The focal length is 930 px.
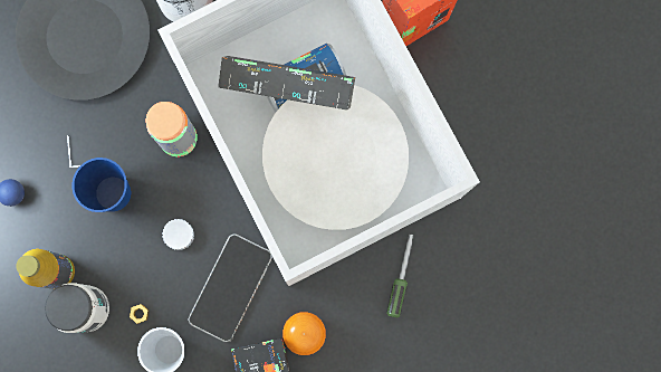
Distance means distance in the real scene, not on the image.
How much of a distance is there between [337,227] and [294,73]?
0.241m

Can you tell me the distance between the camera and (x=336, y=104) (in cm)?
136.5

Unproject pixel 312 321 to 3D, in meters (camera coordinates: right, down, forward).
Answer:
(-0.027, 0.200, 1.383)

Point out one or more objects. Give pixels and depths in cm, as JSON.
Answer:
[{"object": "cup", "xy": [101, 186], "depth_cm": 145.5}, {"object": "phone", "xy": [230, 287], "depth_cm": 143.2}]

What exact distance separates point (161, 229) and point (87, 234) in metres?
0.116

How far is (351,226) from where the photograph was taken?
1.419 meters

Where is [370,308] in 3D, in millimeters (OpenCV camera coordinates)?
(61, 189, 1440)

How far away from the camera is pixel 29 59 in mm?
1472

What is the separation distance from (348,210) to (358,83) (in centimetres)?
21.0

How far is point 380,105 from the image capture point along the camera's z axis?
1440 mm

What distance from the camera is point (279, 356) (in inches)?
53.63

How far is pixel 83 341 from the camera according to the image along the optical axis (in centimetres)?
142.4

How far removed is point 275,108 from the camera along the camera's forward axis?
4.694 feet

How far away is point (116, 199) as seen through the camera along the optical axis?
4.766 feet

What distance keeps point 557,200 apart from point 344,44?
41.4 cm
